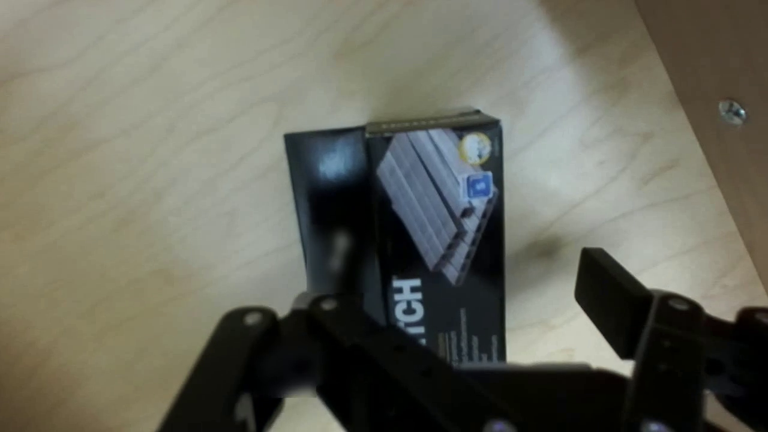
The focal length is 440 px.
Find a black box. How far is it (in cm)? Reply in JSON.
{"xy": [404, 233], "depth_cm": 14.4}
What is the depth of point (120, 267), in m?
0.173
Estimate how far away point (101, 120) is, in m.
0.155
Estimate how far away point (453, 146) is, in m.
0.135
